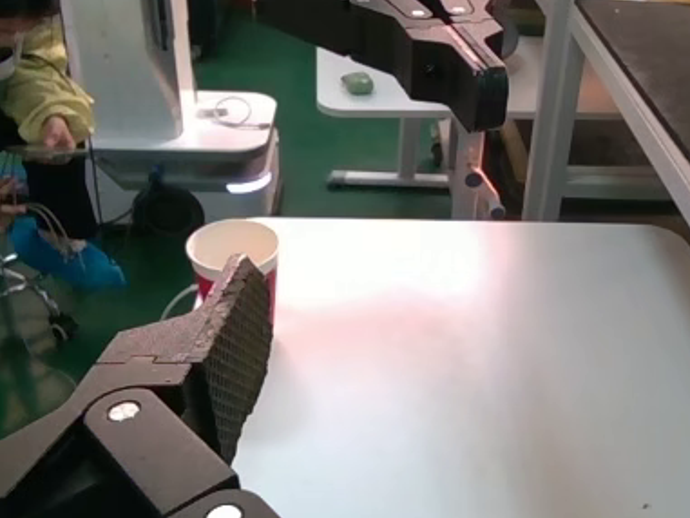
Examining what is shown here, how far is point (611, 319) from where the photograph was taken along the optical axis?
32.00 inches

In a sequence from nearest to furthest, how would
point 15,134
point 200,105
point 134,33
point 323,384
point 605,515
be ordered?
point 605,515 → point 323,384 → point 15,134 → point 134,33 → point 200,105

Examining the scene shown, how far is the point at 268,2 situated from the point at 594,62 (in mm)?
708

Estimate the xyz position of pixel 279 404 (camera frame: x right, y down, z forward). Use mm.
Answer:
(-56, 131, 736)

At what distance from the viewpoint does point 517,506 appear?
2.055 feet

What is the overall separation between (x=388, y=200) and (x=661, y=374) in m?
1.895

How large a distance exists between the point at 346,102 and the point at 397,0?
44.61 inches

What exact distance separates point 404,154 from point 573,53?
60.12 inches

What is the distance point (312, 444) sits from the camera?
0.696 m

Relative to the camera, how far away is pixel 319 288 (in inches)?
34.85

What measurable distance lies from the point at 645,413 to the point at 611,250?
0.869ft

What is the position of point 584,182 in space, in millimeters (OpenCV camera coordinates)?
(383, -123, 1224)

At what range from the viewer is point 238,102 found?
2454mm

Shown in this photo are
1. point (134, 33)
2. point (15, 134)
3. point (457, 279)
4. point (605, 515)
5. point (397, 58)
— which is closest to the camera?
point (397, 58)

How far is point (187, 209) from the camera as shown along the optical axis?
228.9 cm

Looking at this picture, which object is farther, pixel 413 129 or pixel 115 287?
pixel 413 129

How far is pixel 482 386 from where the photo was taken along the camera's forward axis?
0.745 meters

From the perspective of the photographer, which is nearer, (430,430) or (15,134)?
(430,430)

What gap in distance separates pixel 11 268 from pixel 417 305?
143.7 centimetres

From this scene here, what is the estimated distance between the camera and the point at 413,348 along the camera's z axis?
0.793m

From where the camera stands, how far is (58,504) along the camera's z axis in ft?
0.328

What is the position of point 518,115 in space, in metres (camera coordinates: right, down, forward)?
(0.310, -0.256, 1.370)

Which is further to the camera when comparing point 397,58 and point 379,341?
point 379,341
